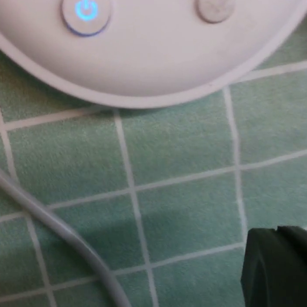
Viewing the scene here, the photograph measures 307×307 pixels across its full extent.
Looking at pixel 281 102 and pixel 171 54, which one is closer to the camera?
pixel 171 54

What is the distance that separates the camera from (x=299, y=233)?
0.111 metres

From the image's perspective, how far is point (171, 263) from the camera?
19.1 cm

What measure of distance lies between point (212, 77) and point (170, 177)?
5.5cm

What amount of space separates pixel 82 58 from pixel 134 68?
0.059 feet

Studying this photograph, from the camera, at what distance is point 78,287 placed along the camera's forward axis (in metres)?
0.187

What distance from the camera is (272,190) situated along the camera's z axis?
190mm

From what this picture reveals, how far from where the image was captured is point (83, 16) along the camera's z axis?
12.4cm

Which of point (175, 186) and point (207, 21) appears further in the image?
point (175, 186)

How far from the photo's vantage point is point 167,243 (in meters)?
0.188

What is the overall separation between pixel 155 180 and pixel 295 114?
0.069 metres

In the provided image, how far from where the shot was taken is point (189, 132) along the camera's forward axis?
0.175 meters

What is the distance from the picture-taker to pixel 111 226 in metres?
0.180

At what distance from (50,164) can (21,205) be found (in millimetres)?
22

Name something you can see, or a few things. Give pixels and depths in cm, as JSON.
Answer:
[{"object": "blue button", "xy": [85, 10], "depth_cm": 12.4}]

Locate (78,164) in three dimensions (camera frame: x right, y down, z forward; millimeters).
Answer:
(-33, 5, 171)

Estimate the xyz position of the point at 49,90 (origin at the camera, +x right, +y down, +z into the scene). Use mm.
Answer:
(-43, -26, 161)
